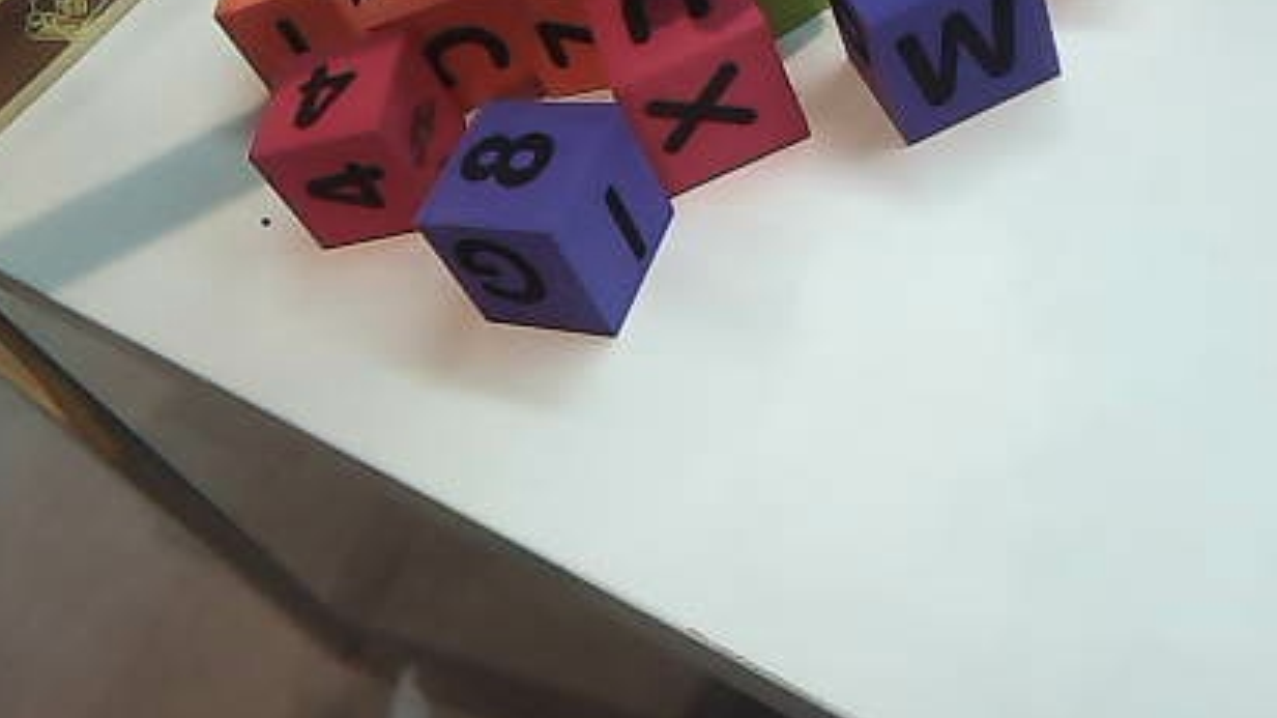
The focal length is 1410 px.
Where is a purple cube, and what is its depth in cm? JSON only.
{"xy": [548, 206], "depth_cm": 39.8}
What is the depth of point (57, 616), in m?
1.52
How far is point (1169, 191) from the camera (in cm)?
38.1
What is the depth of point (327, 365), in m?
0.47
